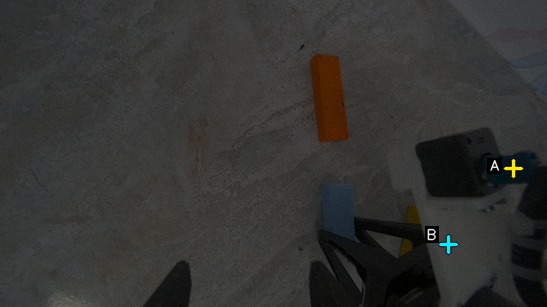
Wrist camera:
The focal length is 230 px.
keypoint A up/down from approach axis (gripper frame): up: 2.8 cm
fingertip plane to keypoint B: 2.8 cm
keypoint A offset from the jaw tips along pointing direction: 2.9 cm
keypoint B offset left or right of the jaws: right: 11.2 cm
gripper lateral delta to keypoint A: right: 12.5 cm
